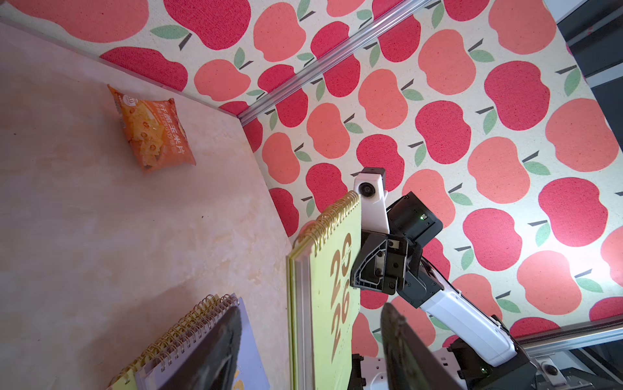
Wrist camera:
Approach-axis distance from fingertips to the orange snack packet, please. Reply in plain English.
Roughly 30.8 centimetres.
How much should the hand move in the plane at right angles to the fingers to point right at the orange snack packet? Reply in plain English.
Slide 25.8 centimetres left and 0.5 centimetres up.
